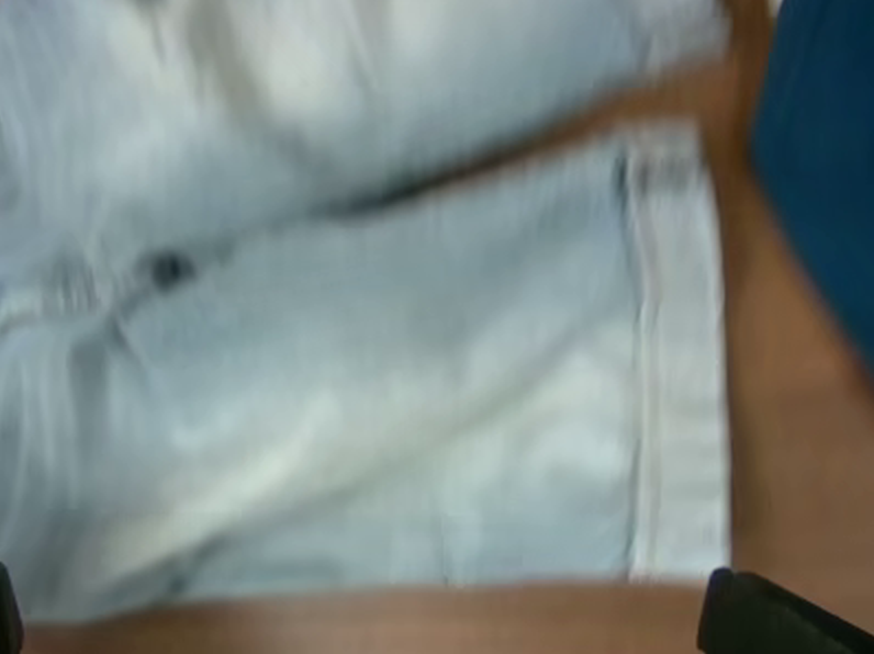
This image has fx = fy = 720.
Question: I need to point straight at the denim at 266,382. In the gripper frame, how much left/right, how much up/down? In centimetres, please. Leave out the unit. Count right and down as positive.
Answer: [-5.9, 10.5]

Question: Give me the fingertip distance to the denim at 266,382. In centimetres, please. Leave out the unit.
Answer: 28.5

